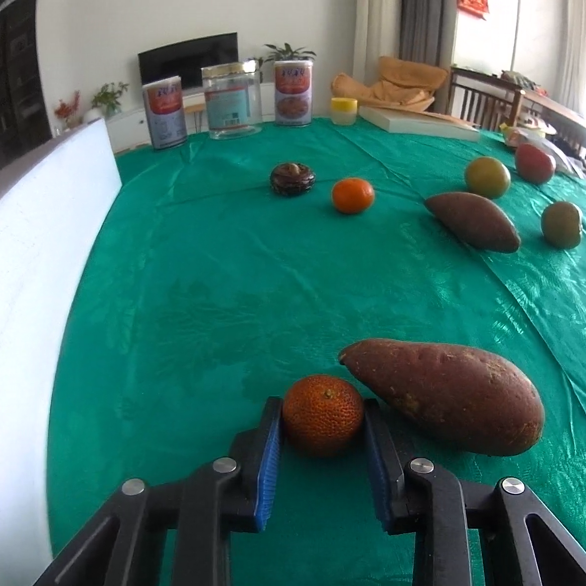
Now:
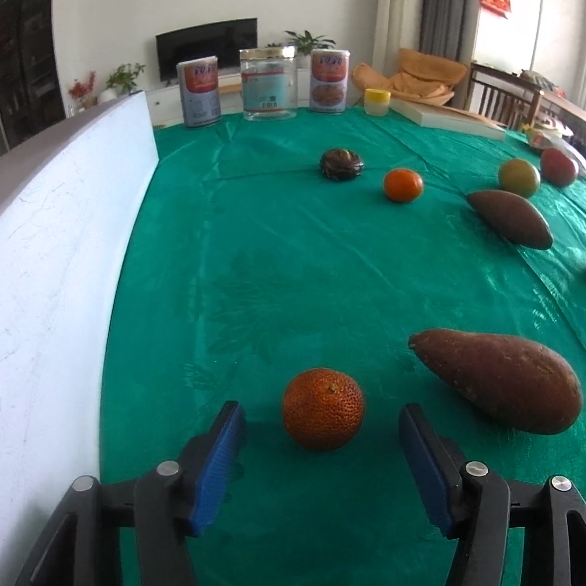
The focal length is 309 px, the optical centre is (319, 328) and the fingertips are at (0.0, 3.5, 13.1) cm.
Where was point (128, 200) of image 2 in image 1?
[83, 231]
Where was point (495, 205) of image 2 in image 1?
[452, 208]
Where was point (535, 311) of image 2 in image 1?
[497, 323]
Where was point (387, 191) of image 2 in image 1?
[335, 203]
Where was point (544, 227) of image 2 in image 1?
[508, 228]
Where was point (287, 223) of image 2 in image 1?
[226, 247]
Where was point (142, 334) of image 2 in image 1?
[84, 367]
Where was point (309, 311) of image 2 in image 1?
[234, 339]
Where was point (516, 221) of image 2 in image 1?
[476, 224]
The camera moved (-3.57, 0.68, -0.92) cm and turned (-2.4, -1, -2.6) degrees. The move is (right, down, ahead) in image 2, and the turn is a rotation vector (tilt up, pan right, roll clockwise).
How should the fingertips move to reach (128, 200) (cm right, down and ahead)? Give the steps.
In image 1: (83, 231)
Lens distortion: too large to triangulate
Depth ≈ 21.6 cm
Right of the camera ≈ -16.8 cm
Down from the camera ≈ -11.3 cm
From the fingertips = (right, down, depth) - fingertips = (-16.8, -11.3, 21.6) - (0.0, 3.5, 13.1) = (-16.8, -14.8, 8.5) cm
Between the fingers? no
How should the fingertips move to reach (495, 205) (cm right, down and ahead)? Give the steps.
In image 1: (452, 208)
Lens distortion: too large to triangulate
Depth ≈ 21.4 cm
Right of the camera ≈ 14.7 cm
Down from the camera ≈ -10.4 cm
From the fingertips = (right, down, depth) - fingertips = (14.7, -10.4, 21.4) - (0.0, 3.5, 13.1) = (14.7, -13.9, 8.3) cm
Between the fingers? no
